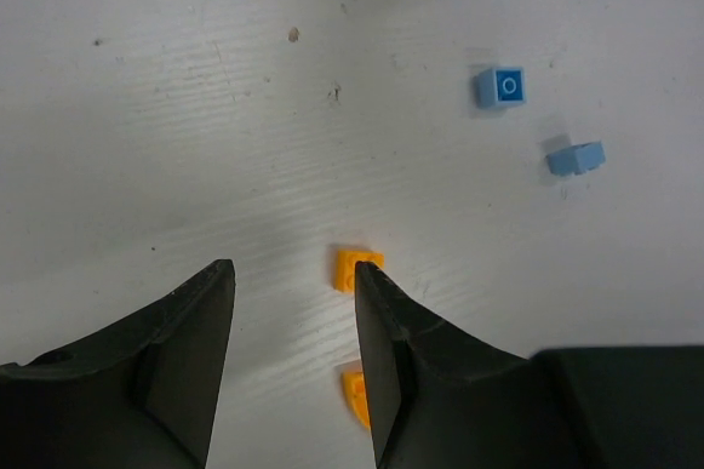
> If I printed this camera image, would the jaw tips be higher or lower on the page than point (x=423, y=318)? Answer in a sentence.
In the camera image, the jaw tips appear higher than point (x=423, y=318).
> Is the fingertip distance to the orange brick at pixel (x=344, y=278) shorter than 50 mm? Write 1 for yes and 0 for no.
1
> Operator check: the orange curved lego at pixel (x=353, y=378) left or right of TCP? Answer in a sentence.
To bring the tool in line with the orange curved lego at pixel (x=353, y=378), nudge it right.
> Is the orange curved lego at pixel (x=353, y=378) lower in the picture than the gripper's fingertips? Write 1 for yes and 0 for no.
1.
